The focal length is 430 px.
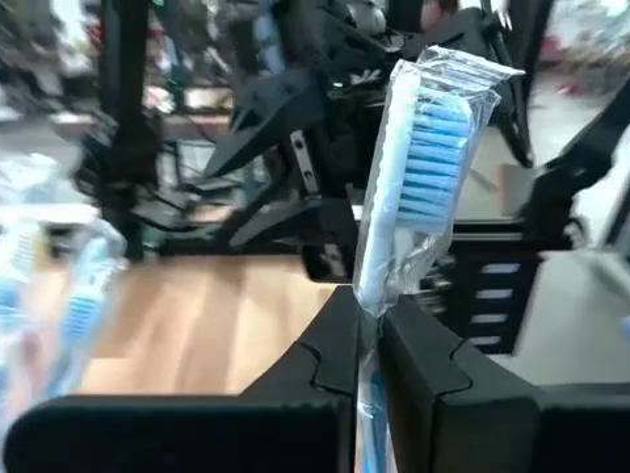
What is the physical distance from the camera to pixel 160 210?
0.64 meters

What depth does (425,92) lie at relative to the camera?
9.1 centimetres

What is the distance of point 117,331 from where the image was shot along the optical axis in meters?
0.44

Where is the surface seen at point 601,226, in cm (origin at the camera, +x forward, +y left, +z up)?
(250.6, -173.1, 5.9)

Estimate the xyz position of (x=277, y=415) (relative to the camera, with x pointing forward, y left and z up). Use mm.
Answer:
(35, 3, -15)

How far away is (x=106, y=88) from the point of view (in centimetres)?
47.8

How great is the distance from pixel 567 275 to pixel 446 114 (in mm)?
2576

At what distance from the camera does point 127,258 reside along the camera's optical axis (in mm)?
573

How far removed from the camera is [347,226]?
0.26 metres

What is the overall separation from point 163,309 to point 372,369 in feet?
1.41

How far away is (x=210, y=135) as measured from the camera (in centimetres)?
148.6

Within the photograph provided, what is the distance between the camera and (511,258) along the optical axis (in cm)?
60.8

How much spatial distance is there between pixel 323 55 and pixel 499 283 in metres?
0.50

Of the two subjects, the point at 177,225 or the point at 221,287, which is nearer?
the point at 221,287

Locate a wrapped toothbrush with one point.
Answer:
(427, 145)

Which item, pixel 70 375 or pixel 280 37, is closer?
pixel 70 375

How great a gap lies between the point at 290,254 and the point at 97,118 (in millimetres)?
292

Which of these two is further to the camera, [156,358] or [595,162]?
[595,162]
